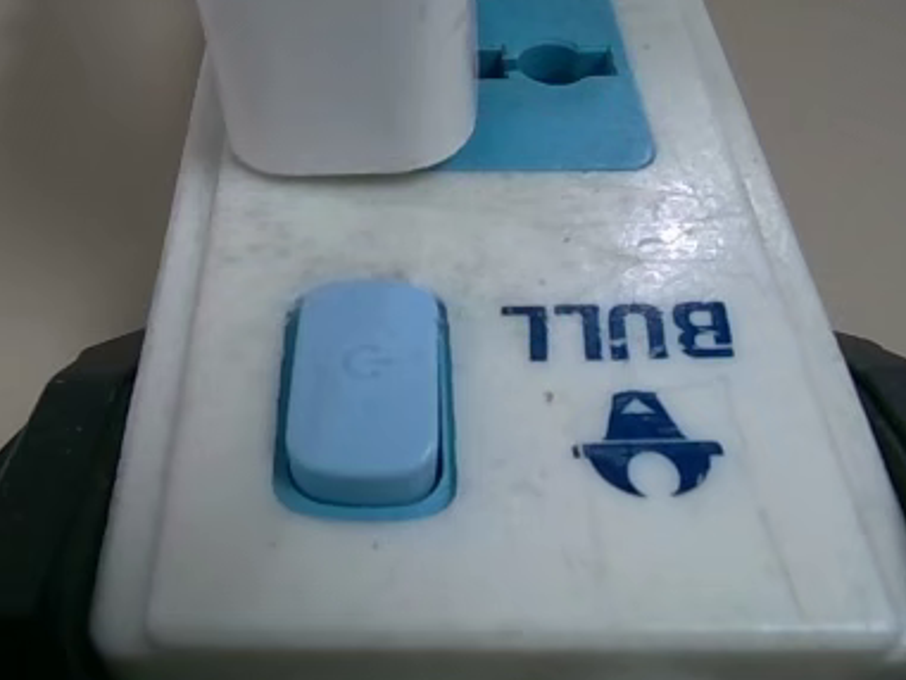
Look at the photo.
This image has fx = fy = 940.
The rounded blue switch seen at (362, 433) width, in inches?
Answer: That'd be about 0.5 inches.
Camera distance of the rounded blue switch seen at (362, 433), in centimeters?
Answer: Maybe 6.6 centimeters.
